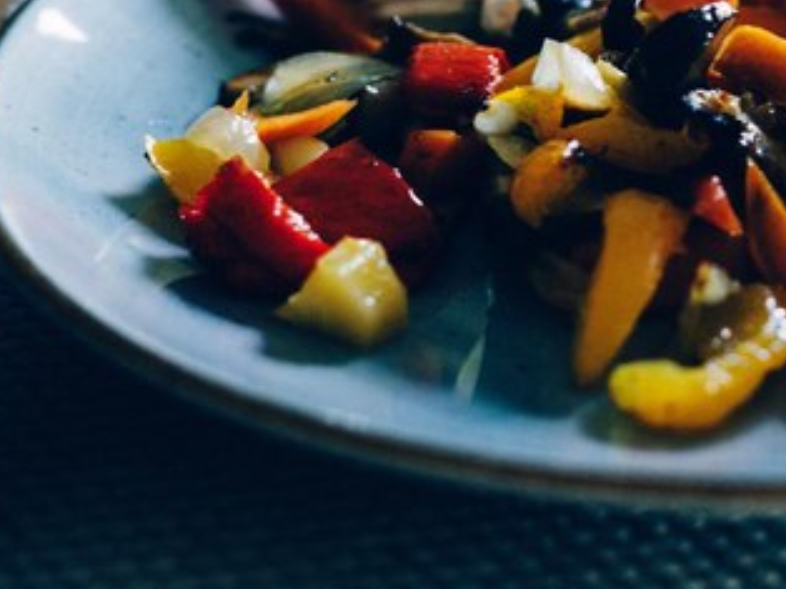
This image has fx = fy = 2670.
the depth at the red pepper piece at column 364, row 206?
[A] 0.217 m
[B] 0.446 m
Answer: [B] 0.446 m
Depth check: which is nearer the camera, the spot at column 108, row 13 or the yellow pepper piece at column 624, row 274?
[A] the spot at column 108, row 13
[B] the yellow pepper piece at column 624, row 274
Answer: [B] the yellow pepper piece at column 624, row 274
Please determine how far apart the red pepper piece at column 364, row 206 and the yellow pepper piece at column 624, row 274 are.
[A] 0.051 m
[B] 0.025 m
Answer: [A] 0.051 m
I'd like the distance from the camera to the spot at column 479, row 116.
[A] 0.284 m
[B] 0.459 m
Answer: [B] 0.459 m
